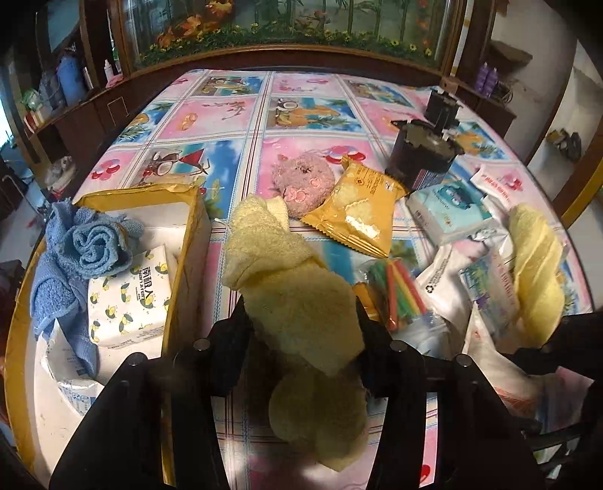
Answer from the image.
Q1. Report the point-to-point distance between the spot at pixel x=447, y=239 and the spot at pixel x=330, y=170. [cm]
A1. 10.9

Q2. For this image, determine the depth of the cardboard box near x=192, y=241. [cm]
Write 'not visible' for anything that's not in the picture.
A2. 12.4

Q3. Locate a pale yellow towel with one point. Write 'not visible' for anything that's not in the picture.
A3. x=298, y=287

